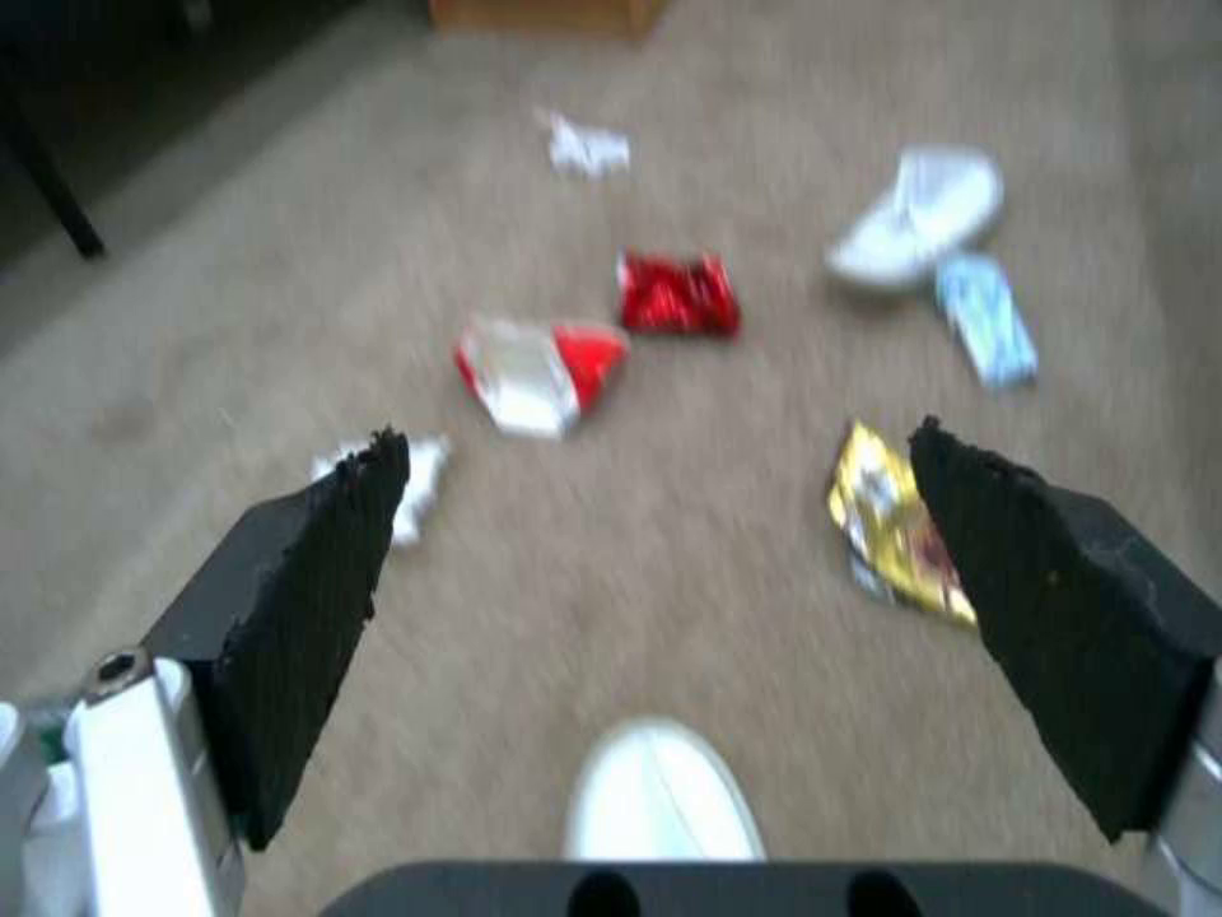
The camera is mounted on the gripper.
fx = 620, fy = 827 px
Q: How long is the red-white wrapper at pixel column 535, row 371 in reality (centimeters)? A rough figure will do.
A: I'd guess 13 centimeters.
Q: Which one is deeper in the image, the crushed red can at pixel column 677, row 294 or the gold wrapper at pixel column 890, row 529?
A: The crushed red can.
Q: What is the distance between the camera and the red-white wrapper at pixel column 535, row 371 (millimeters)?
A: Depth: 523 millimeters.
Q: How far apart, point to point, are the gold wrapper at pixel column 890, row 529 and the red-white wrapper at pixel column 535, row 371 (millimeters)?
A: Roughly 290 millimeters in a straight line.
